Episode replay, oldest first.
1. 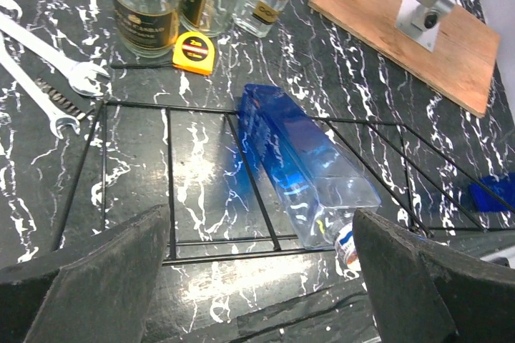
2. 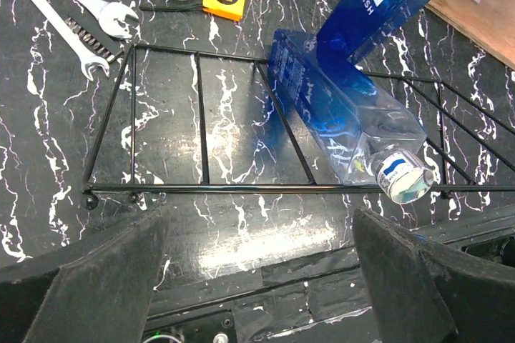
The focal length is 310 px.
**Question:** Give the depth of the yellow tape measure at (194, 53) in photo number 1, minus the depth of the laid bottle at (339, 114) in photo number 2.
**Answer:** 7 inches

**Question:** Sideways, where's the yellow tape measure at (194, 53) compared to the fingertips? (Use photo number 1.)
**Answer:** Left: 4 inches

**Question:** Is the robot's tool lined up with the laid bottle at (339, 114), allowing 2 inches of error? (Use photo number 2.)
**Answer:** No

